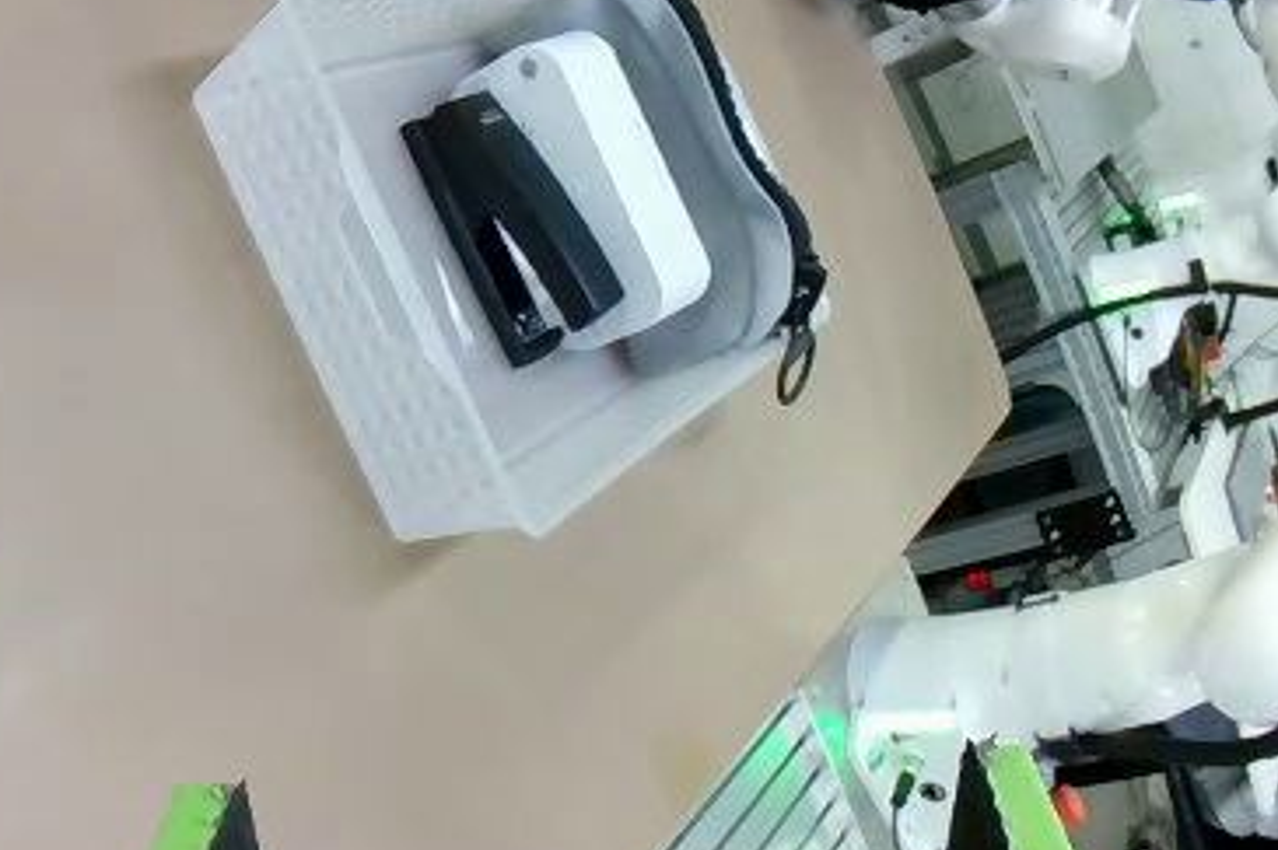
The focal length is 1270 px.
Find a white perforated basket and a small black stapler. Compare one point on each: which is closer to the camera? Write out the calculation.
White perforated basket: at (474, 442), depth ≈ 43.6 cm
Small black stapler: at (502, 208), depth ≈ 53.6 cm
Compare the depths: 43.6 < 53.6
Closer to the camera: white perforated basket
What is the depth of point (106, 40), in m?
0.449
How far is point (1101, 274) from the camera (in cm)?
176.5
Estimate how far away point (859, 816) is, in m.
0.946
